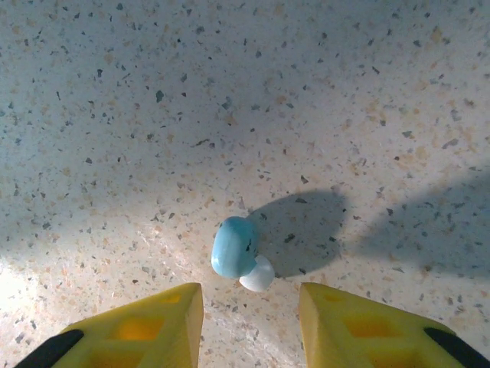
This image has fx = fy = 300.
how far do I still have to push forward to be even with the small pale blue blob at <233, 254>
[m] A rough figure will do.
approx. 0.01 m
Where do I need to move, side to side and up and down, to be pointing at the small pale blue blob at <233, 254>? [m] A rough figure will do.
left: 0.01 m / up: 0.01 m
